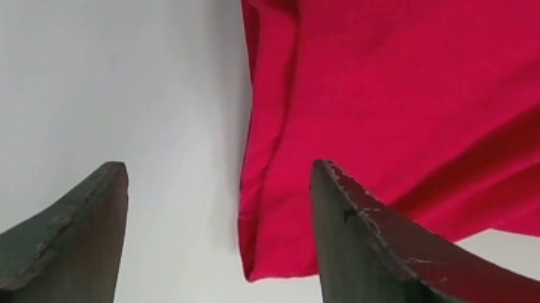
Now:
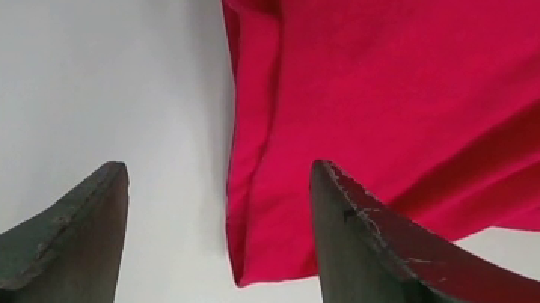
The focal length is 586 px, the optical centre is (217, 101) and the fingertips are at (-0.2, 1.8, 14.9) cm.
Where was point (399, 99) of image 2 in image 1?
[406, 98]
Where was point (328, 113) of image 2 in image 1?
[339, 109]
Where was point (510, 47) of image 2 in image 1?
[512, 51]
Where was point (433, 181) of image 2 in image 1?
[437, 180]
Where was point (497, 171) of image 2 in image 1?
[497, 171]
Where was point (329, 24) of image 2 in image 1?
[342, 24]
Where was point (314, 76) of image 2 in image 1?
[327, 72]
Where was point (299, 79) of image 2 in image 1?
[313, 75]
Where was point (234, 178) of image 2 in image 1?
[248, 172]
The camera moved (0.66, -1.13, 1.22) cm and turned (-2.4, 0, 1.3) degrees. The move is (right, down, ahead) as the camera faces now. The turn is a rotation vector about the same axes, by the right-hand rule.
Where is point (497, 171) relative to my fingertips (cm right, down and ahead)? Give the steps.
Match in image 1: (497, 171)
Lens distortion: small
With the camera's turn undone = (497, 171) rotated by (2.4, 0, -1.3) degrees = (497, 140)
Disparity in y = 140 - 171 = -31 px
Pixels from centre = 140 - 101 = 39 px
Depth = (focal length * move down - pixels from centre * move ahead) / disparity = (586 * (-1.13) - 39 * 1.22) / (-31) = (-662.18 - 47.58) / (-31) = -709.76 / (-31) = 22.9 cm
Right of the camera ≈ 11.1 cm
Down from the camera ≈ 2.8 cm
Offset = (right, down, depth) - fingertips = (11.1, 2.8, 22.9) - (-0.2, 1.8, 14.9) = (11.3, 1.0, 8.0) cm
Between the fingers? no
